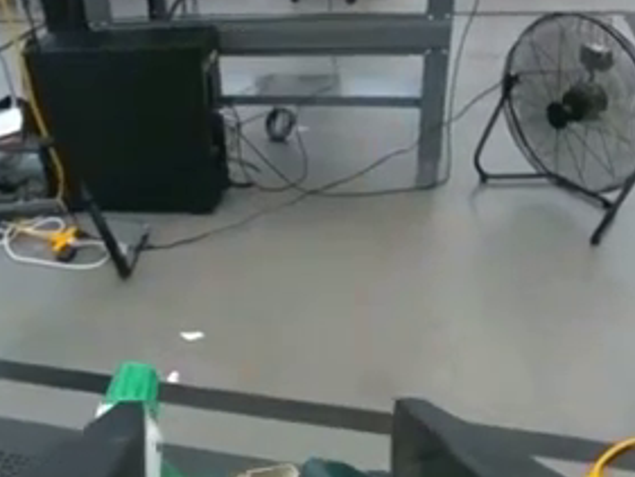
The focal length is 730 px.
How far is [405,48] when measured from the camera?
2.524 meters

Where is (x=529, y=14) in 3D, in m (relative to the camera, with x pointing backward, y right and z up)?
(-4.358, 1.139, 1.217)

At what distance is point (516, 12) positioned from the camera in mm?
4425

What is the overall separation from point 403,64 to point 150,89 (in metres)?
1.193

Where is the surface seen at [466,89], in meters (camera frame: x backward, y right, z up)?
(-3.449, 0.641, 0.652)

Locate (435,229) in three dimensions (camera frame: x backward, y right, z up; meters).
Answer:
(-2.420, 0.362, 0.023)

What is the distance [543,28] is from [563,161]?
41.2 cm

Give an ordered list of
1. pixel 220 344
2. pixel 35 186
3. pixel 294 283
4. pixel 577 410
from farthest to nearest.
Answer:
pixel 35 186, pixel 294 283, pixel 220 344, pixel 577 410

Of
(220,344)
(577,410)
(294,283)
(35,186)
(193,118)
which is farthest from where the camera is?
(35,186)

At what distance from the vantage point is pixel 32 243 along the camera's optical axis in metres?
2.400

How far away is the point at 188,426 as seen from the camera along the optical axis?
164.0cm

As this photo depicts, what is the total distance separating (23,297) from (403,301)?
3.683 ft

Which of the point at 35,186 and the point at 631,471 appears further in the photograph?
the point at 35,186

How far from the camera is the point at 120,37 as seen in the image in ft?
7.771

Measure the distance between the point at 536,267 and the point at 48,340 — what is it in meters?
1.410

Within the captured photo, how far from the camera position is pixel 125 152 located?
2429mm

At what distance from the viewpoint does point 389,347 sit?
1896 millimetres

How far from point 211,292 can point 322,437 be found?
670mm

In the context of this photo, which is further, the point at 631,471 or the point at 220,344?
the point at 220,344

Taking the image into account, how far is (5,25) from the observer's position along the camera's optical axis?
4.453m

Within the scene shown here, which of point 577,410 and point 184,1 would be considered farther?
point 184,1

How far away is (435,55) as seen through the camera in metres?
2.535

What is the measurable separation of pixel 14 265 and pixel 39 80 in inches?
23.67
